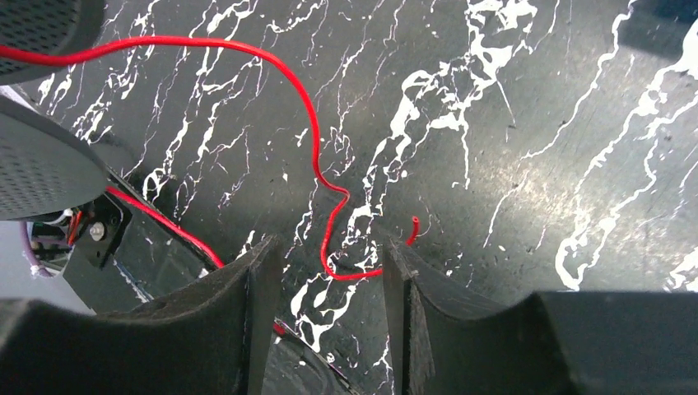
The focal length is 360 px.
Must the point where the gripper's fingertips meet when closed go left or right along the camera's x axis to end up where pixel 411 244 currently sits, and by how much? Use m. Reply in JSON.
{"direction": "right", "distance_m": 0.050}

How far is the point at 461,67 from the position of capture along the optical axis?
0.24 m

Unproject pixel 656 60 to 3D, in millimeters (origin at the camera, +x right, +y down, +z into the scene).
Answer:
(173, -79, 199)

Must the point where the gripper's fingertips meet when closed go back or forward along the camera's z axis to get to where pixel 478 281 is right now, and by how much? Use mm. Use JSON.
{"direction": "forward", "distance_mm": 74}

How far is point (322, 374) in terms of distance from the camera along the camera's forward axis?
0.853ft

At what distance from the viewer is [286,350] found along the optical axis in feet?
0.90

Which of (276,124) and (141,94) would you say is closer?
(276,124)

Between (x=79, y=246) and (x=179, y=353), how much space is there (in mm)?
426

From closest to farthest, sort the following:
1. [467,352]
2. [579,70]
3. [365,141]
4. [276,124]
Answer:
[467,352]
[579,70]
[365,141]
[276,124]

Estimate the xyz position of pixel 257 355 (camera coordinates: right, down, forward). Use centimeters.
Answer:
(-2.7, 4.5, 10.3)

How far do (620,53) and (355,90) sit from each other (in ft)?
0.55

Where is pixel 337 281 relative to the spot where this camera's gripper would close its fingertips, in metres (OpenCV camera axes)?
(-0.001, 0.042, 0.113)

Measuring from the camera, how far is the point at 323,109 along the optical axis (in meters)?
0.28

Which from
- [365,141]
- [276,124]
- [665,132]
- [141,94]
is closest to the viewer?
[665,132]

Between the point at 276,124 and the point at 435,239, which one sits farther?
the point at 276,124

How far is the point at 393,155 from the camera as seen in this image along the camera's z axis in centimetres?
25.5

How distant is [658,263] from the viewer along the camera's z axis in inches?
7.43

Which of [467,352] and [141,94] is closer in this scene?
[467,352]

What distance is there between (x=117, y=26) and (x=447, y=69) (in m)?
0.39

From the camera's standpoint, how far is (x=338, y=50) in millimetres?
283

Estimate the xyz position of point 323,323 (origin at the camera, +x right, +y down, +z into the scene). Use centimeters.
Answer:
(-2.0, 9.1, 26.3)

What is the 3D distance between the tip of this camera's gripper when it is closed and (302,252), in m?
0.13

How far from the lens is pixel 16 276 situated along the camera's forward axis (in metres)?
0.44

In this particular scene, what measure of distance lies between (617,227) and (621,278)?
0.03m

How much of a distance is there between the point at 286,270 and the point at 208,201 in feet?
0.34

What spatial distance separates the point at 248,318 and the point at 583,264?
19.3 cm

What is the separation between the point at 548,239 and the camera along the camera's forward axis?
0.691ft
